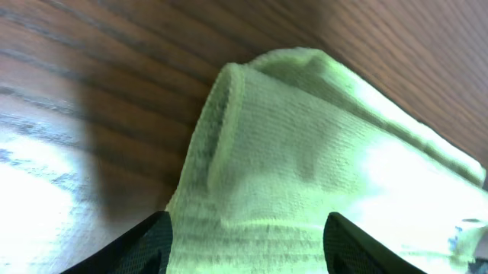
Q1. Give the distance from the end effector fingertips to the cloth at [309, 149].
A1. Approx. 0.052 m

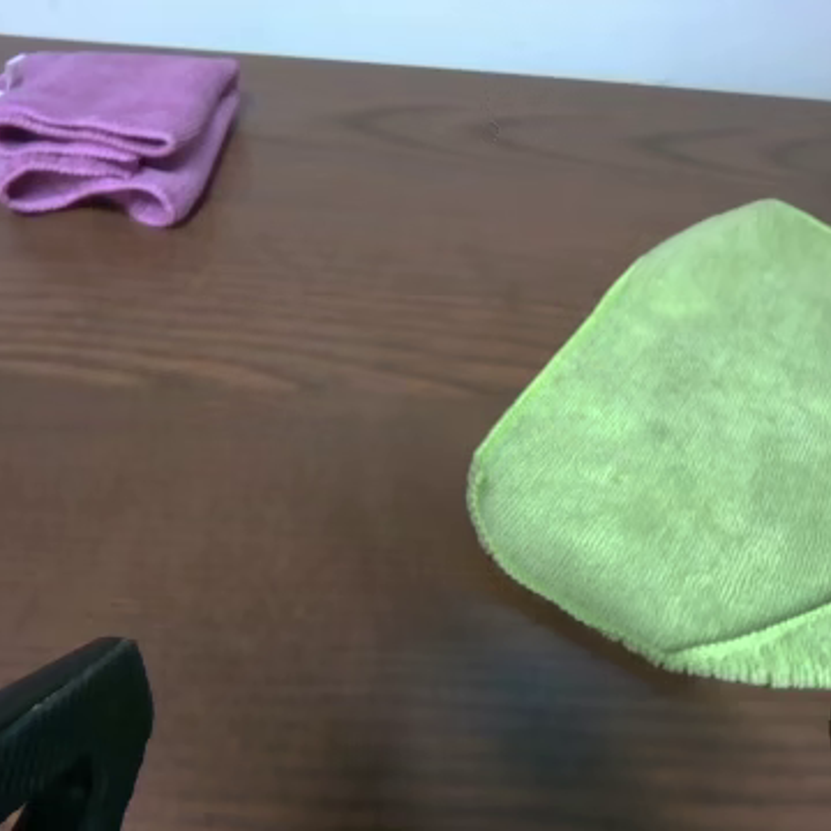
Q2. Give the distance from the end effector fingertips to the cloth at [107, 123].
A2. Approx. 0.373 m

